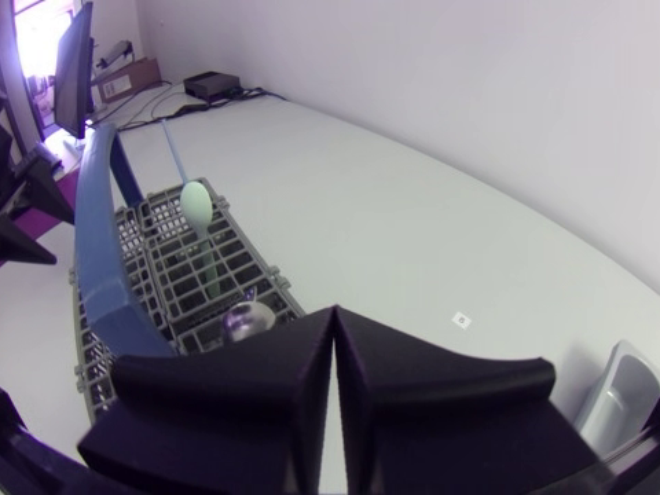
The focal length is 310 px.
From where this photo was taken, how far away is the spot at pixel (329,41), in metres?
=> 0.569 m
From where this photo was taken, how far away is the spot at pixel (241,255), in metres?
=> 0.204 m
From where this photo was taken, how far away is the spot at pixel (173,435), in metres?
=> 0.037 m
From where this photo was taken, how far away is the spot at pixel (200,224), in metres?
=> 0.195 m
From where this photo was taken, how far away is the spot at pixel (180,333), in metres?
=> 0.162 m
